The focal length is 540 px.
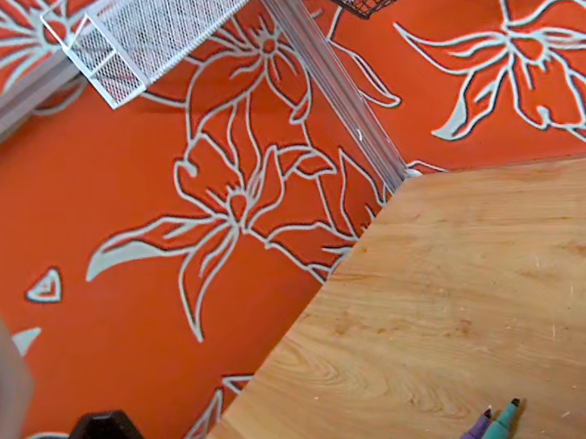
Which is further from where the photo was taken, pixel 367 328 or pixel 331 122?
pixel 331 122

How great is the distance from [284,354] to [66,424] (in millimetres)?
270

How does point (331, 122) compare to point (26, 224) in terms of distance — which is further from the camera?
point (331, 122)

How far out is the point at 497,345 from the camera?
48.2 centimetres

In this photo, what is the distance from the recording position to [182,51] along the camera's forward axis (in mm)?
601

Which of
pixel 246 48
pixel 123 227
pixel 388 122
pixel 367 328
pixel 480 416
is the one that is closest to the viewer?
pixel 480 416

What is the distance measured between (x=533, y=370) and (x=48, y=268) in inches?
21.31

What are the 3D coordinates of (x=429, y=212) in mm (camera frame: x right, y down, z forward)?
(191, -9, 740)

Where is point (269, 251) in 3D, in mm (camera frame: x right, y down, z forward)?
(-32, 45, 807)

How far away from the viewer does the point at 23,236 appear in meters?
0.65

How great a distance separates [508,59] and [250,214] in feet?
1.30

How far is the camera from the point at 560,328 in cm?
44.8

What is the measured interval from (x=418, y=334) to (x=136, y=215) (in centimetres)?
38.4

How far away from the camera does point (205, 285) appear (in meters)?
0.76

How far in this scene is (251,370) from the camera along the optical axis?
2.587 feet

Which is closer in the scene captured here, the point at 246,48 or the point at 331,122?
the point at 246,48

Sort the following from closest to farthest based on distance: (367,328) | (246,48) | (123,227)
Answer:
(367,328) → (123,227) → (246,48)

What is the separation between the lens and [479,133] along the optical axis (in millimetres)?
734

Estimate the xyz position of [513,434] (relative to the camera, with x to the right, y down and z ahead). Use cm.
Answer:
(17.2, 15.6, 40.5)

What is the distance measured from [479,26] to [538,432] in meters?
0.43

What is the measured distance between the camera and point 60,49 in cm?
66.4

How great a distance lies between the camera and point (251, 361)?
0.79 meters

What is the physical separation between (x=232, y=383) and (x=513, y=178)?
46.3 centimetres
